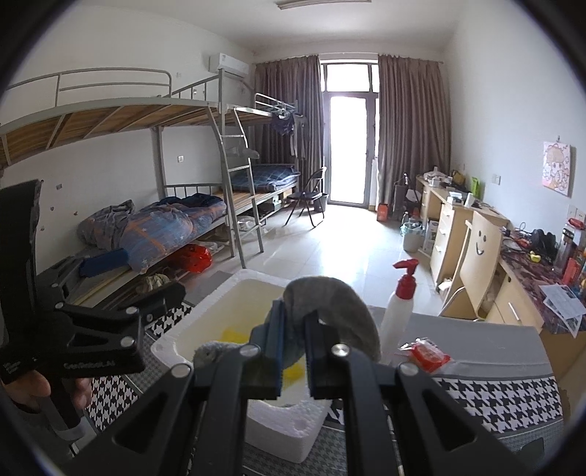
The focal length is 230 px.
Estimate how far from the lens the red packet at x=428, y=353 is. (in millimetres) Approximately 305 millimetres
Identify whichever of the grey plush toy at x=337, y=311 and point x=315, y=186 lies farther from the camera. Point x=315, y=186
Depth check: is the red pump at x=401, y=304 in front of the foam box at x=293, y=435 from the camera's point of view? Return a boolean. False
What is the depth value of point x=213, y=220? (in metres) Approximately 1.825 metres
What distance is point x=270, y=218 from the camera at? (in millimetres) Approximately 3192 millimetres
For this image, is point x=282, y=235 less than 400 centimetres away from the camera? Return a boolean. True
